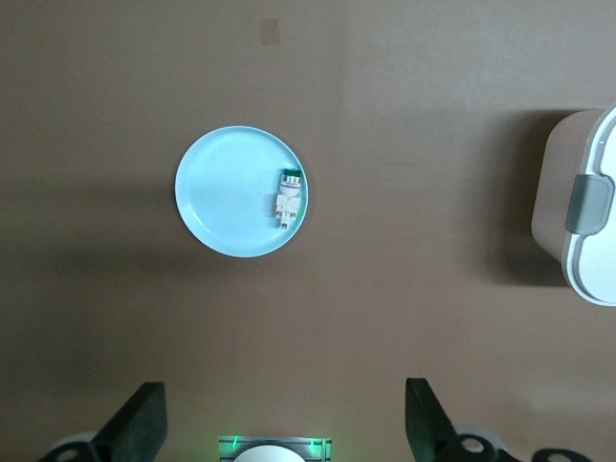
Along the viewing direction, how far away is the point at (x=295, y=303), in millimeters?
630 millimeters.

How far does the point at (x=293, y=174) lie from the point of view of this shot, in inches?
22.0 inches.

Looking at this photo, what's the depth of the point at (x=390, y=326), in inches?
25.1 inches.

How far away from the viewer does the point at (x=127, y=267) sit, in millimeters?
619 millimeters.

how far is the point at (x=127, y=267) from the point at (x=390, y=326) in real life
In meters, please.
0.416 meters.

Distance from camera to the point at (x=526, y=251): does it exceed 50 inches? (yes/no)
No.

